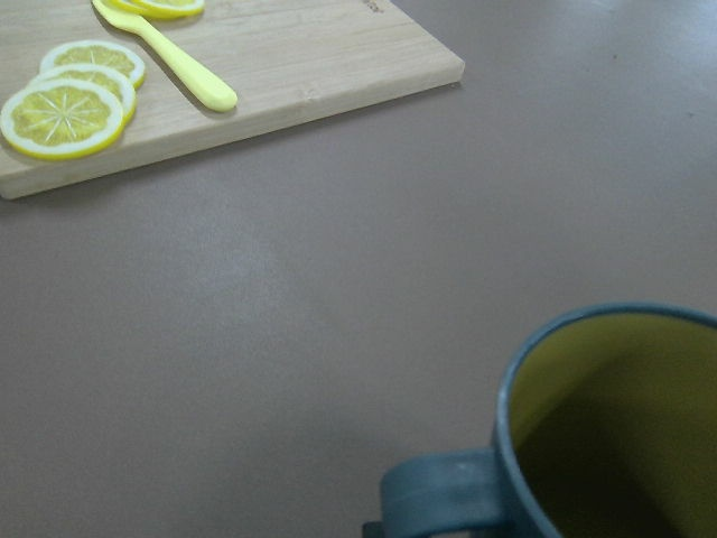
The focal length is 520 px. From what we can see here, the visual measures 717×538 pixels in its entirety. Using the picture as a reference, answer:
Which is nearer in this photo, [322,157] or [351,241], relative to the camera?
[351,241]

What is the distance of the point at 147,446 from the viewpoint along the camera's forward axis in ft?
0.667

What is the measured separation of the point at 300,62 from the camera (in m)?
0.365

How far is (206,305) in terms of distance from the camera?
9.76 inches

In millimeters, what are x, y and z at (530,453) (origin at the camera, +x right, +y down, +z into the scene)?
(55, 58, 168)

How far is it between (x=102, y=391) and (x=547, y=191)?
29.2 cm

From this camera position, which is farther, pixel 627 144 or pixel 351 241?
pixel 627 144

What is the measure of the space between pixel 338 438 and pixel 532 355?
113mm

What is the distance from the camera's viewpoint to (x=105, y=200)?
0.276 m

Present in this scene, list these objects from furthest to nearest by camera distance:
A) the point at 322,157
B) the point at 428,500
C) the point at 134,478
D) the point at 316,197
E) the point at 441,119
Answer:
the point at 441,119 → the point at 322,157 → the point at 316,197 → the point at 134,478 → the point at 428,500

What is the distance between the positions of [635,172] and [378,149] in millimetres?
200

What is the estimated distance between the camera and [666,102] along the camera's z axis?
1.543 feet

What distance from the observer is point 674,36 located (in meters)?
0.574

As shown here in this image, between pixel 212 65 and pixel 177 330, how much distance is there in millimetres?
192

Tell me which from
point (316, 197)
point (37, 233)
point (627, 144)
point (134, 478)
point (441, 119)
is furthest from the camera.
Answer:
point (627, 144)

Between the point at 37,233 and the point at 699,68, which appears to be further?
the point at 699,68

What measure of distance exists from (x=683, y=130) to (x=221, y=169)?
389 millimetres

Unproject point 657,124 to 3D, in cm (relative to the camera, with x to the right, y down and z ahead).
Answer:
(25.3, -12.5, 44.1)

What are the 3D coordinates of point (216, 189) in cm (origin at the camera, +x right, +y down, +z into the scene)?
(-8.1, -4.7, 29.5)

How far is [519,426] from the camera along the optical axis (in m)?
0.153

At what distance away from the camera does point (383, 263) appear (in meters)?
0.286

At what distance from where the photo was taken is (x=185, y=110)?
30.7 cm

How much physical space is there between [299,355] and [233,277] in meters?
0.054
